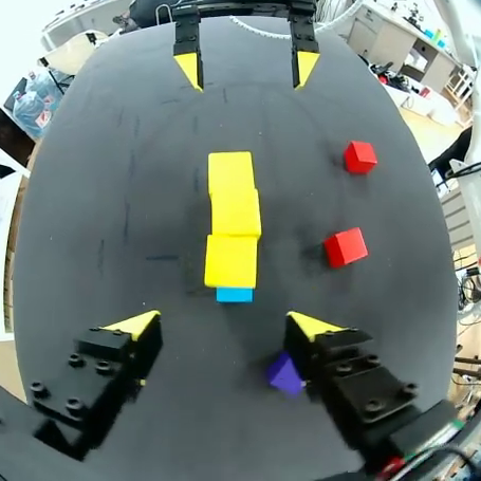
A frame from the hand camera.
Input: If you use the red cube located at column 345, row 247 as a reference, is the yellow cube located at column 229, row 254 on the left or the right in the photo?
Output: left
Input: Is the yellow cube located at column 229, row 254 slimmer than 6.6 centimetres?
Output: yes
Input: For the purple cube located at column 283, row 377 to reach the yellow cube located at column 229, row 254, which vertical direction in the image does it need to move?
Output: up
